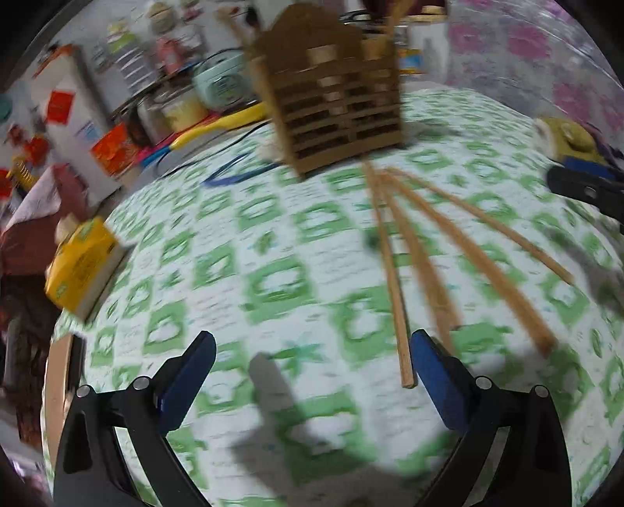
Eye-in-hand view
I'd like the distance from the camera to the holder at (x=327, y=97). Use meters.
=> approximately 0.189 meters
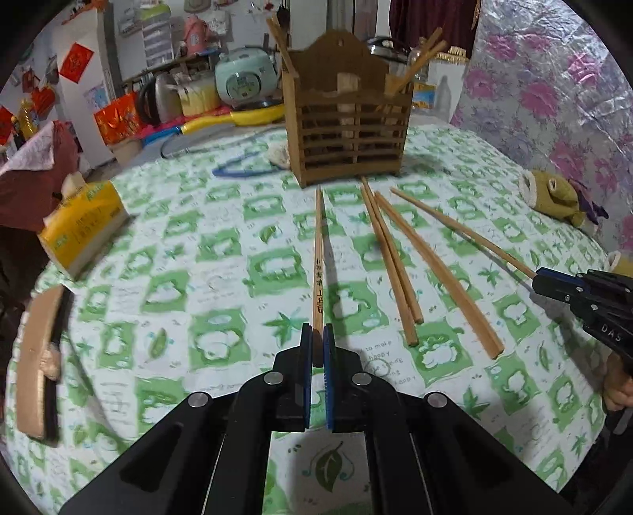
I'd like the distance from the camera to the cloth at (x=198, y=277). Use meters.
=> approximately 0.185 meters
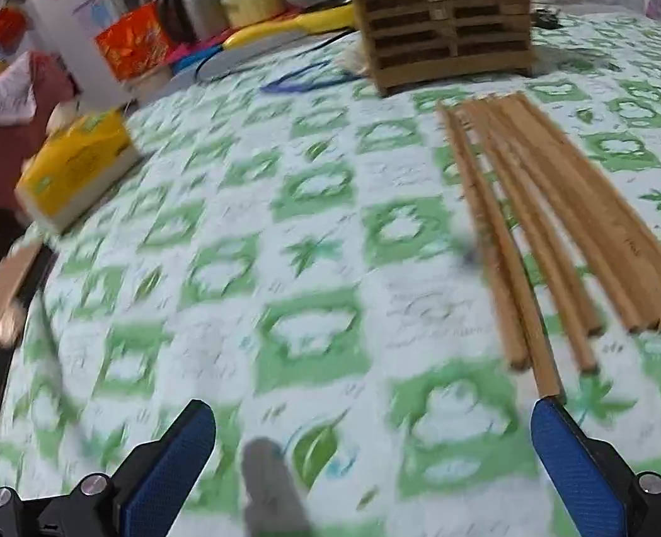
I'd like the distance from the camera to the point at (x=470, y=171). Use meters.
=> approximately 0.194 meters
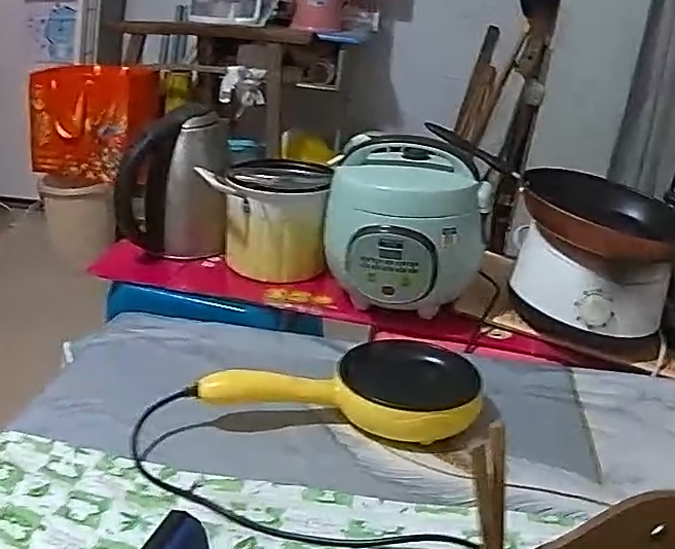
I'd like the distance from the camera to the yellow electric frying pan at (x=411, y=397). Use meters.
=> approximately 0.599 meters
